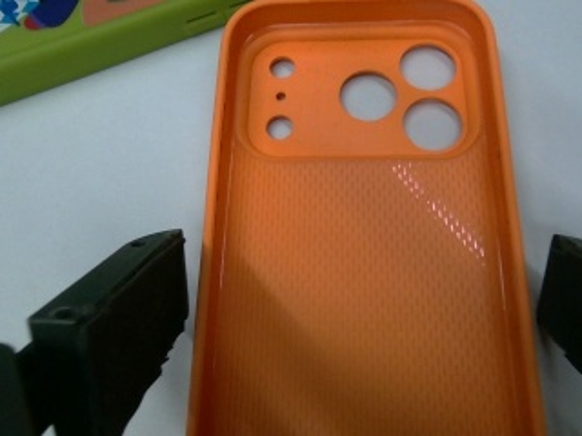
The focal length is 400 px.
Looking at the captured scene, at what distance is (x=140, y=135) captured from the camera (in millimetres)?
123

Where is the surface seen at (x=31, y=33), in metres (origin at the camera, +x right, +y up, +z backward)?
(-0.078, 0.056, -0.126)

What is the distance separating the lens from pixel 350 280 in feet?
0.326

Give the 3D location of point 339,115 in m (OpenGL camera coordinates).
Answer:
(0.014, 0.030, -0.114)

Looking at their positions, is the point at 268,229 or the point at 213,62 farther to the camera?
the point at 213,62

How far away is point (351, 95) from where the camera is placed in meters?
0.116

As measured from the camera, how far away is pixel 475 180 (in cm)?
10.2

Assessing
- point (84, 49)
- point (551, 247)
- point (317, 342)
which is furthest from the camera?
point (84, 49)

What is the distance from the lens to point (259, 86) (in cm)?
12.0

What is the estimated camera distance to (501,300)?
92 millimetres

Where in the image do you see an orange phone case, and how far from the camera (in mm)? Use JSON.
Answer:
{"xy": [351, 264], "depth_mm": 100}

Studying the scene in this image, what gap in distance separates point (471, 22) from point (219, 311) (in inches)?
4.25

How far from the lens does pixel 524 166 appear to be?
102 millimetres

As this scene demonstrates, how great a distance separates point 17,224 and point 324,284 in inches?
3.55

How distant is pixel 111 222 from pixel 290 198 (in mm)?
51

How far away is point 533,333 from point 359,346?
0.039 m

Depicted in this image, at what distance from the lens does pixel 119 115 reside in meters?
0.126

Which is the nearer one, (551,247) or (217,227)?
(551,247)
